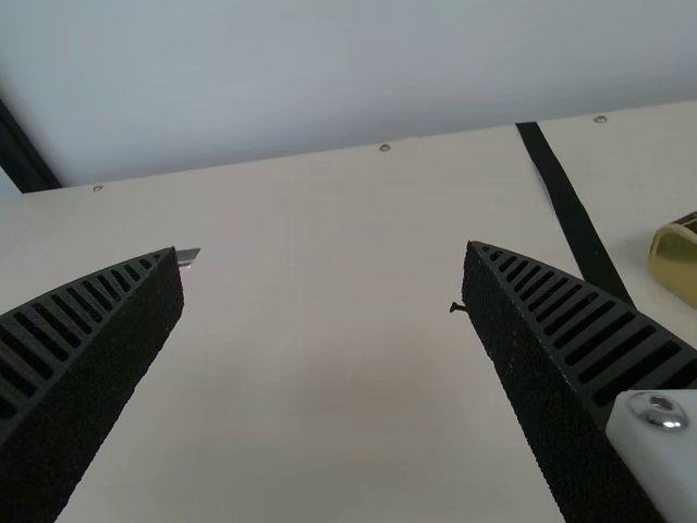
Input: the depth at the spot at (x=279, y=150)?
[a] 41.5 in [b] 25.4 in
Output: b
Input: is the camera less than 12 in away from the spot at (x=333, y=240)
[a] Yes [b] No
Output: b
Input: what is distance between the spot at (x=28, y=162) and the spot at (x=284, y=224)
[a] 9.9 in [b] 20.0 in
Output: b
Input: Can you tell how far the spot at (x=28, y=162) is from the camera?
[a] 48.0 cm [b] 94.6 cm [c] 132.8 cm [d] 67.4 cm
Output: d
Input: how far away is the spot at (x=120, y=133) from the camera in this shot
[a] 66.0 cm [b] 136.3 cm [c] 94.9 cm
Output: a
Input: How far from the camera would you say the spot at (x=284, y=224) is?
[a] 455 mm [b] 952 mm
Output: a
